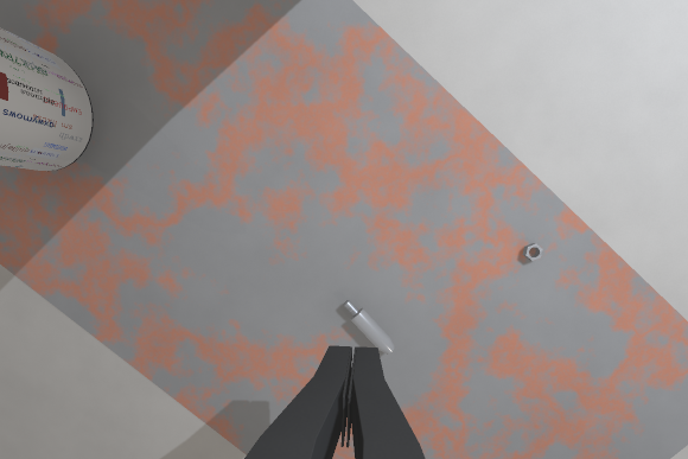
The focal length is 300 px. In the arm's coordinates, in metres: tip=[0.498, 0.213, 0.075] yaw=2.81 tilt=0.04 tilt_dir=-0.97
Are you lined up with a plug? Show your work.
Plug: pixel (370, 327)
Going straight down, the gripper lands at: (363, 316)
Offset right in the image ≈ 0.005 m
Offset up in the image ≈ -0.008 m
Image right, in the arm's axes = (cos(yaw), sin(yaw)) = (cos(2.81), sin(2.81)) = (-0.946, 0.326)
Image up, in the arm's axes = (-sin(yaw), cos(yaw)) = (-0.326, -0.946)
Move = offset right × image right + offset up × image up = 0.005 × (-0.946, 0.326) + (-0.008) × (-0.326, -0.946) = (-0.002, 0.009) m
New position = tip + move = (0.498, 0.213) + (-0.002, 0.009) = (0.496, 0.222) m
Length of the move = √((-0.002)² + 0.009²) = 0.009 m
Lined up (within 0.02 m)? 0.009 < 0.02, so yes
